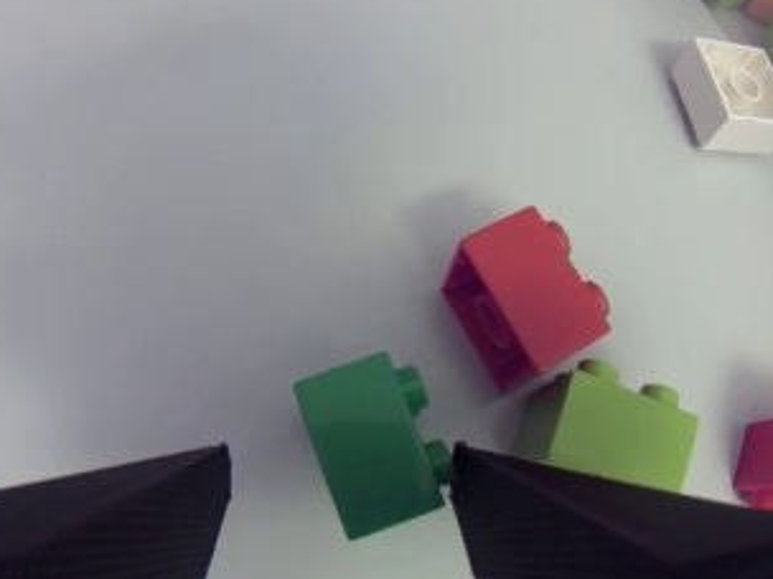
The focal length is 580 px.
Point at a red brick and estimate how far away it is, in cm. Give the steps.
Location: (527, 295)
Endpoints: (484, 227), (561, 362)
Size in pixels = √((561 - 484)² + (362 - 227)²) = 155 px
Physical size ≈ 3.1 cm
Distance = focal length · physical size / size in pixels = 580 · 3.1 / 155 = 11.6 cm
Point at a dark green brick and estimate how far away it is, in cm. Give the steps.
Location: (372, 445)
Endpoints: (348, 364), (406, 518)
Size in pixels = √((406 - 348)² + (518 - 364)²) = 165 px
Physical size ≈ 3.4 cm
Distance = focal length · physical size / size in pixels = 580 · 3.4 / 165 = 12.0 cm
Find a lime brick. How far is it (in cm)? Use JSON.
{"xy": [608, 425], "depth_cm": 10.3}
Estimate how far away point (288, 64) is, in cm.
16.7
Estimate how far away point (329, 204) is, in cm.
15.2
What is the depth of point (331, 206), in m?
0.152
